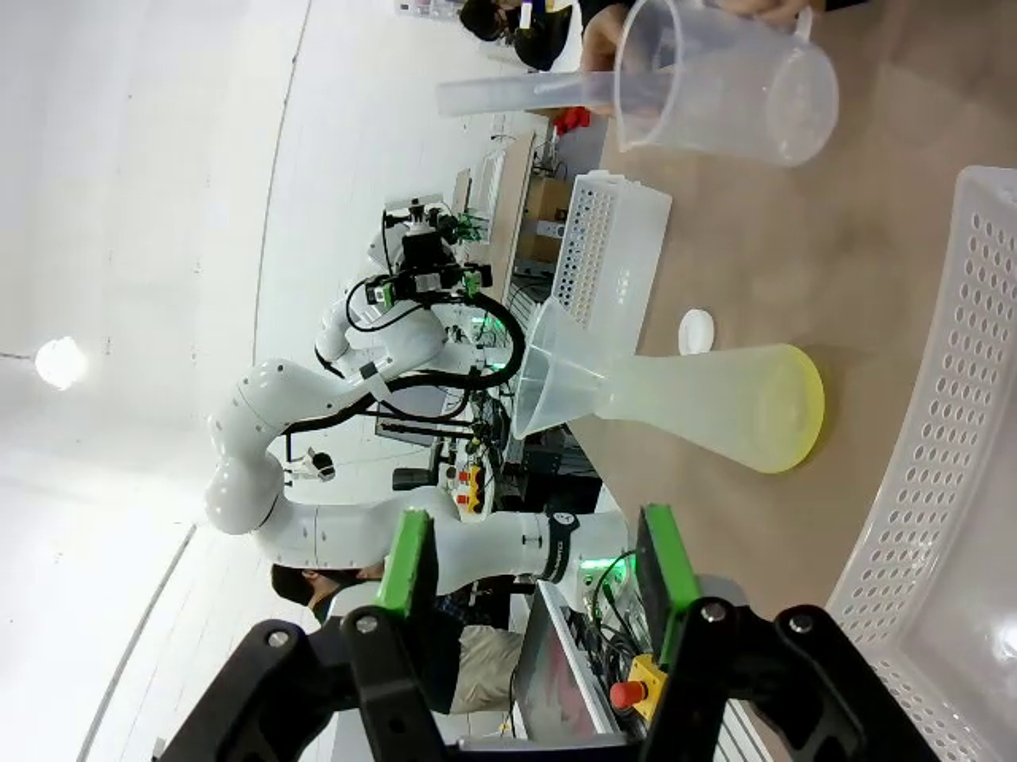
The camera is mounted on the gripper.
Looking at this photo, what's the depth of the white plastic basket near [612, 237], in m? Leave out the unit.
0.681

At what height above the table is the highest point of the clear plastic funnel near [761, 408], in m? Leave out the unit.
0.207

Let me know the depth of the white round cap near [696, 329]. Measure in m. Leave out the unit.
0.585

